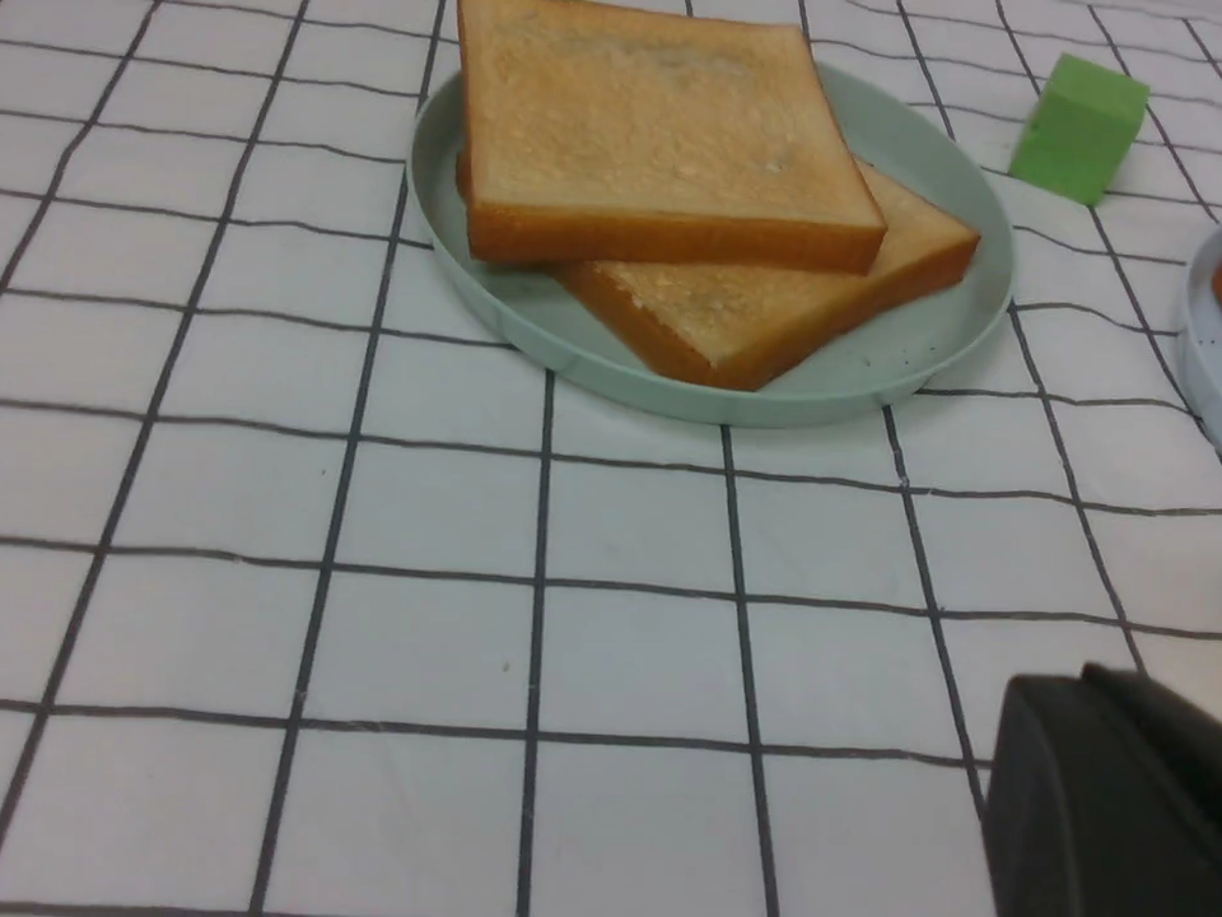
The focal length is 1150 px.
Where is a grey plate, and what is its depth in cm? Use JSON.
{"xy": [1214, 371], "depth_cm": 35.1}
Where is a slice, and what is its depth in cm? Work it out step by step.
Position in the image: (660, 154)
Edge pixels: (465, 129), (843, 139)
Apparent span = √((843 - 465)² + (139 - 129)²) = 378 px
Physical span ≈ 11.1 cm
Depth = focal length · physical span / apparent span = 1150 · 11.1 / 378 = 33.8 cm
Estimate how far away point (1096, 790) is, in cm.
9.5
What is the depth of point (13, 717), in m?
0.217
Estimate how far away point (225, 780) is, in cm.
21.6
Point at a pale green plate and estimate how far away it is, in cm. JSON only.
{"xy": [875, 364], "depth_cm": 32.4}
